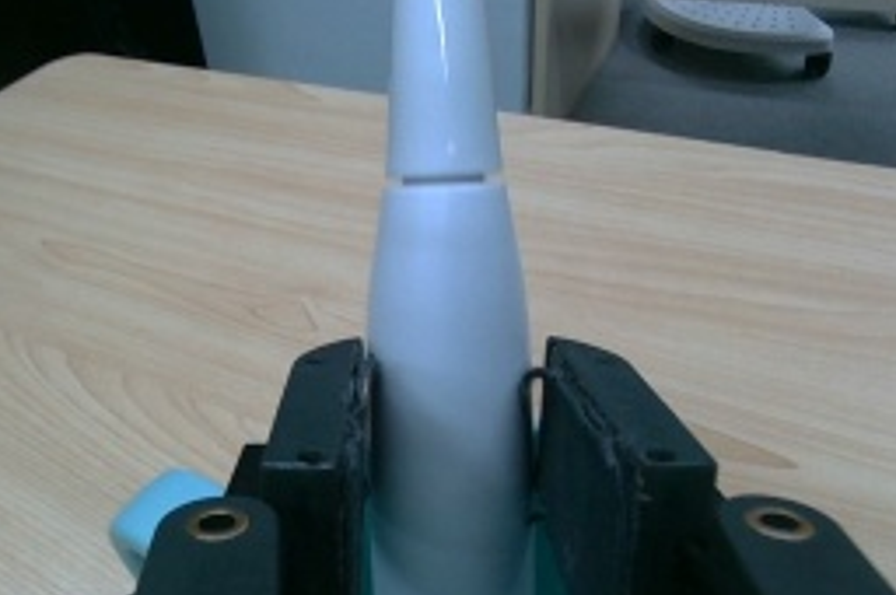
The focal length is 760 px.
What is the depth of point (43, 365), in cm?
29.7
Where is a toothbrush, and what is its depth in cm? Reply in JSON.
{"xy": [446, 250], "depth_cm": 9.3}
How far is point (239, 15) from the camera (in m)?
1.39
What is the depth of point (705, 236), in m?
0.32
